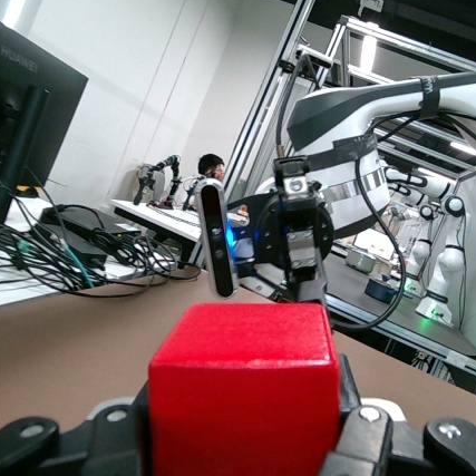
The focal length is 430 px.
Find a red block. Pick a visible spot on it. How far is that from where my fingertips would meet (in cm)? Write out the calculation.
Where the fingertips would meet: pixel (254, 377), depth ≈ 16.4 cm
Red block: pixel (244, 376), depth ≈ 11.0 cm
Ahead = object depth − fingertip depth = 11.0 − 16.4 = -5.4 cm
Right of the fingertips ≈ 0.1 cm
Down from the fingertips ≈ -2.1 cm
Total distance = √(ahead² + right² + down²) = √((-5.4)² + 0.1² + (-2.1)²) = 5.8 cm
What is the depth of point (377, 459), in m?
0.092
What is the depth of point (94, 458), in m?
0.094
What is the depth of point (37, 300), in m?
0.725
